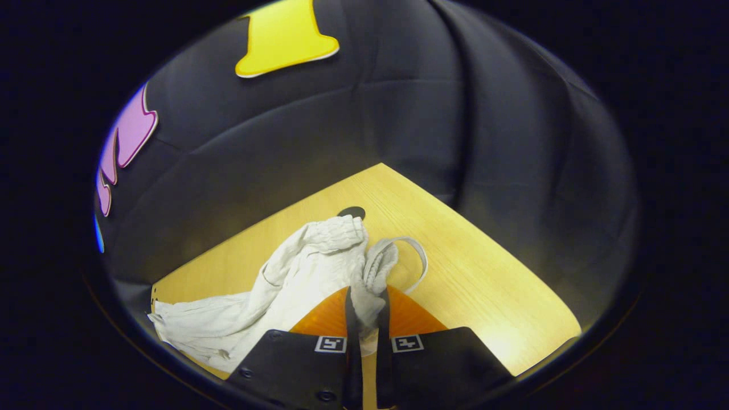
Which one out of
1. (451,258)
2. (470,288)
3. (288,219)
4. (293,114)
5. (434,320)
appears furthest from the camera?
(288,219)

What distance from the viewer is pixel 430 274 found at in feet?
0.600

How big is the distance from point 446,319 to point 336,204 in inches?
11.62

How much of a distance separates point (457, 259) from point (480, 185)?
313mm

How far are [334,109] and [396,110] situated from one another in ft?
0.464

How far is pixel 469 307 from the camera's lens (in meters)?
0.134

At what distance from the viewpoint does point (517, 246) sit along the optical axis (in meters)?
0.358

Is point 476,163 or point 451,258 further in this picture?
point 476,163

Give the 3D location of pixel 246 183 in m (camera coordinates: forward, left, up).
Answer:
(0.296, 0.231, 0.059)

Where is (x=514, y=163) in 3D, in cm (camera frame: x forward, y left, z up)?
(29.8, -33.5, 11.8)

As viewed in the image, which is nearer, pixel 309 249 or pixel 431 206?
pixel 309 249

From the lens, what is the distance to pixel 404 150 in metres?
0.421

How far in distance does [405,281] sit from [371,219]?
0.136 meters

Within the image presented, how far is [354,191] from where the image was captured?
37.9 cm

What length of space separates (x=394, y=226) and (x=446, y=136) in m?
0.305

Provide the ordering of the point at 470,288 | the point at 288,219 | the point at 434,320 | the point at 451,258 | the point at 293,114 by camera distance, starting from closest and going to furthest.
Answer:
the point at 434,320 < the point at 470,288 < the point at 451,258 < the point at 293,114 < the point at 288,219

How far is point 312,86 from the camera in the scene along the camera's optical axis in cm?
23.0

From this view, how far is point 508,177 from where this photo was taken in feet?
1.061

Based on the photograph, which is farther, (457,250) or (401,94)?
(401,94)

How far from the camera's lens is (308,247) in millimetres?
213

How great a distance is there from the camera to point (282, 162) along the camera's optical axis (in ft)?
1.016

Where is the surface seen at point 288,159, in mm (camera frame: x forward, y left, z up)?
(313, 147, 109)

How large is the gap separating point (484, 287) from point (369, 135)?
1.208 ft
